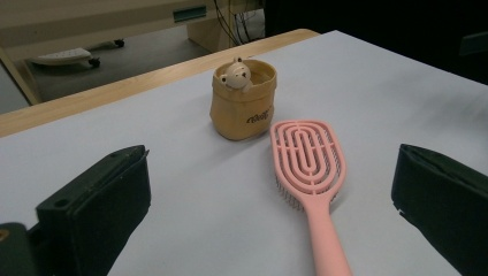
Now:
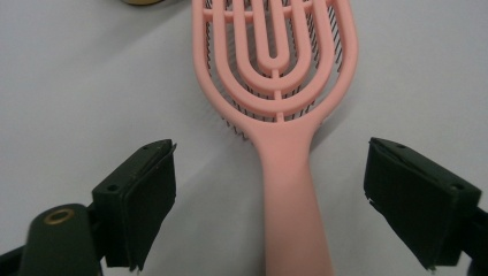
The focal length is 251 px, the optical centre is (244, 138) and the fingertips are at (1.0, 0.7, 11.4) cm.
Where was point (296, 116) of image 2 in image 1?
[321, 193]
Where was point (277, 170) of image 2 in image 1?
[315, 217]
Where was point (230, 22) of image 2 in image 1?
[288, 151]
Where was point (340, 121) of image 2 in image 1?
[342, 201]
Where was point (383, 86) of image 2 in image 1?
[363, 187]
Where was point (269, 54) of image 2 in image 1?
[307, 165]
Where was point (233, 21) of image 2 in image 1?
[289, 151]
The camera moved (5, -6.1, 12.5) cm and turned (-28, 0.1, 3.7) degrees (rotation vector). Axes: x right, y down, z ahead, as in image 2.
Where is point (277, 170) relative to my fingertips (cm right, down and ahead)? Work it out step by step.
Same point in image 1: (315, 217)
Lens distortion: small
Corrected for the turn = (315, 217) rotated by (28, -0.1, -3.7) degrees = (314, 87)
Shift in y = 87 − 170 = -83 px
Pixels from centre = 87 − 138 = -51 px
Depth = (focal length × move down − pixels from centre × move ahead) ÷ shift = (251 × (-6.1) − (-51) × 12.5) ÷ (-83) = (-1531.1 − (-637.5)) ÷ (-83) = -893.6 ÷ (-83) = 10.8 cm
Right of the camera = (x − centre x) × depth ÷ focal length = (277 − 244) × 10.8 ÷ 251 = 1.4 cm
Down from the camera = (y − centre y) × depth ÷ focal length = (170 − 138) × 10.8 ÷ 251 = 1.4 cm
Offset = (right, down, depth) − fingertips = (1.4, 1.4, 10.8) − (1.0, 0.7, 11.4) = (0.4, 0.7, -0.6) cm
Would the fingertips close on that exact spot? yes
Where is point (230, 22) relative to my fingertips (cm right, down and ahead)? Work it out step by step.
Same point in image 1: (288, 151)
Lens distortion: small
Corrected for the turn = (288, 151) rotated by (28, -0.1, -3.7) degrees = (289, 18)
Shift in x = 289 − 230 = 59 px
Pixels from centre = 289 − 244 = 45 px
Depth = (focal length × move right − pixels from centre × move ahead) ÷ shift = (251 × 5 − 45 × 12.5) ÷ 59 = (1255 − 562.5) ÷ 59 = 692.5 ÷ 59 = 11.7 cm
Right of the camera = (x − centre x) × depth ÷ focal length = (230 − 244) × 11.7 ÷ 251 = -0.7 cm
Down from the camera = (y − centre y) × depth ÷ focal length = (22 − 138) × 11.7 ÷ 251 = -5.4 cm
Offset = (right, down, depth) − fingertips = (-0.7, -5.4, 11.7) − (1.0, 0.7, 11.4) = (-1.7, -6.1, 0.3) cm
Would the fingertips close on that exact spot? no
